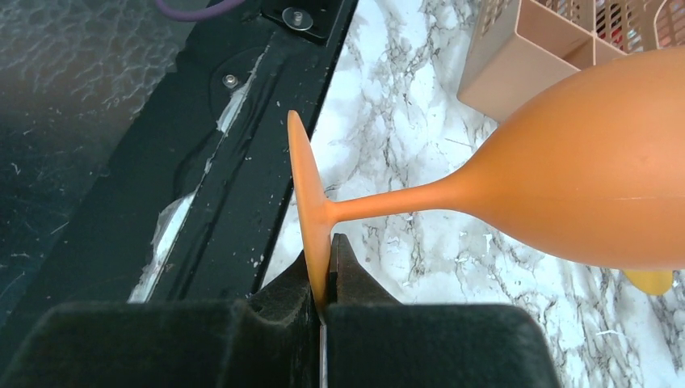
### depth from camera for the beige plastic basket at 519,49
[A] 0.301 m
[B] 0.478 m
[A] 0.301 m

